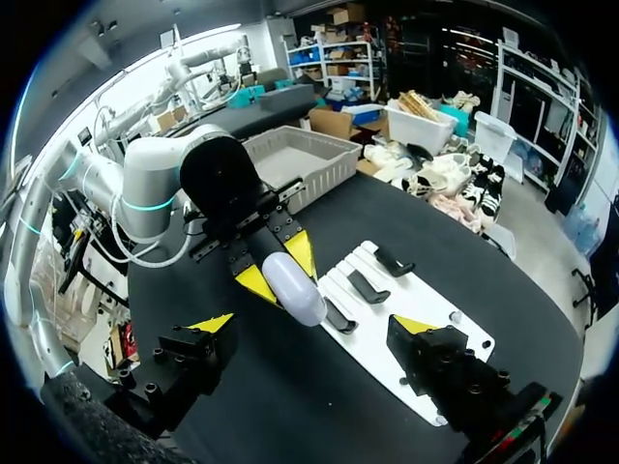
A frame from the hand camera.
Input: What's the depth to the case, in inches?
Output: 4.6
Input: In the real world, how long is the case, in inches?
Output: 2.1
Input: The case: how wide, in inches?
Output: 0.9
